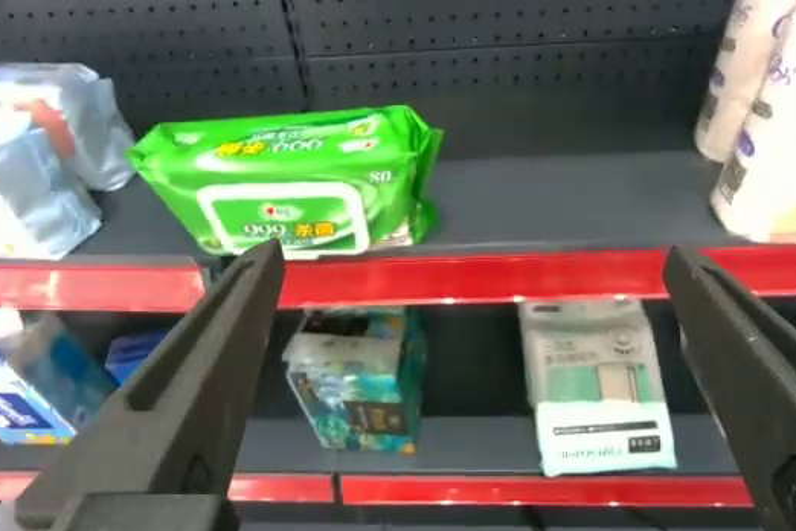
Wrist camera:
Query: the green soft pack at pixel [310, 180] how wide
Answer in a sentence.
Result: It's about 10.6 centimetres across.
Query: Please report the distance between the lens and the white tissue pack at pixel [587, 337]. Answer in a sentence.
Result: I'd estimate 69.0 centimetres.
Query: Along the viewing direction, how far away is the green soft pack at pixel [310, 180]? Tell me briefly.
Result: About 34.2 centimetres.
